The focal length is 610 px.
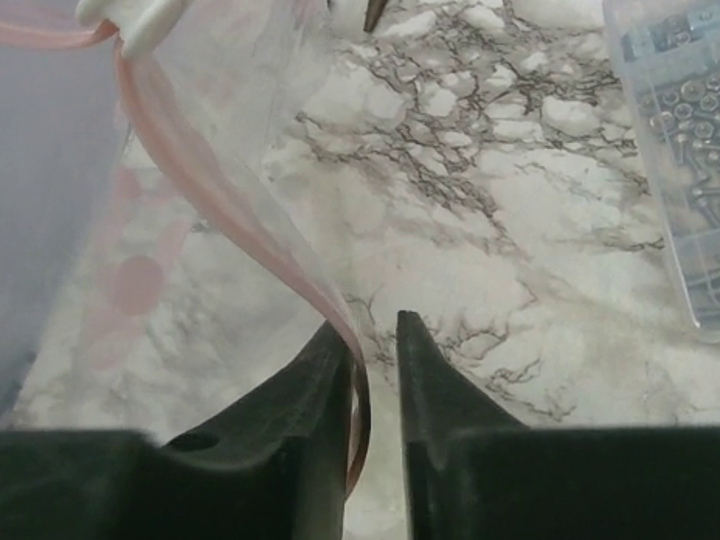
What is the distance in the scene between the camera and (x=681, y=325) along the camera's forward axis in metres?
0.313

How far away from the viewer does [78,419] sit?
51.6 centimetres

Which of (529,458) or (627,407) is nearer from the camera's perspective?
(529,458)

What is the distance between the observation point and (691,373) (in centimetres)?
30.5

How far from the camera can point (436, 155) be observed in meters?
0.408

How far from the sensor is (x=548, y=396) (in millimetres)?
338

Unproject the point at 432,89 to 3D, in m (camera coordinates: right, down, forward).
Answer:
(0.051, -0.127, 0.423)

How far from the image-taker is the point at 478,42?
1.354 ft

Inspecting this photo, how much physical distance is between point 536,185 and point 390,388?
156mm

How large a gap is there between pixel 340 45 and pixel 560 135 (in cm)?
19.7

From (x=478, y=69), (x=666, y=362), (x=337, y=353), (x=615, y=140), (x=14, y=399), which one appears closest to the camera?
(x=337, y=353)

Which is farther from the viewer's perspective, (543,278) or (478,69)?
(478,69)

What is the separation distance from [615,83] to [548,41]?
0.055 meters

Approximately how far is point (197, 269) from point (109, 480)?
0.468 m

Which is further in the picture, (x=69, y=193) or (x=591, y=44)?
(x=69, y=193)

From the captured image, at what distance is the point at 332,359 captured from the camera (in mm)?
113

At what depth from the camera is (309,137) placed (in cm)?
46.5

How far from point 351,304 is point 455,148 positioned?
126mm

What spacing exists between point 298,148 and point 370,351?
0.170 meters

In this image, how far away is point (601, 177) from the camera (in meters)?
0.351

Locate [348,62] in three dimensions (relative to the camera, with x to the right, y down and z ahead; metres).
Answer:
(-0.009, -0.159, 0.464)

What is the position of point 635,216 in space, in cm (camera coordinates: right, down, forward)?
(15.7, -3.0, 33.6)

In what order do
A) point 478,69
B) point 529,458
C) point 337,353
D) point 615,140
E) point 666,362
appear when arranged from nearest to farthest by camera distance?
point 529,458 < point 337,353 < point 666,362 < point 615,140 < point 478,69
